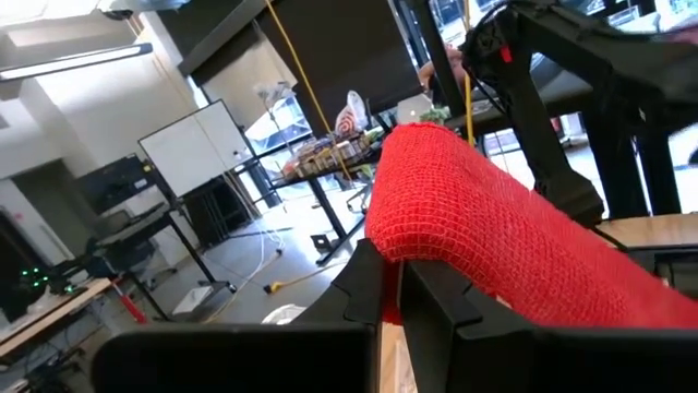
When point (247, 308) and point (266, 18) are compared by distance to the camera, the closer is point (247, 308).
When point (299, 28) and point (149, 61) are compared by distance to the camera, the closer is point (299, 28).
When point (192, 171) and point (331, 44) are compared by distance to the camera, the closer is point (331, 44).
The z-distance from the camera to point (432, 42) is 3 feet.
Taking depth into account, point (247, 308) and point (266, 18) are 10 feet apart.
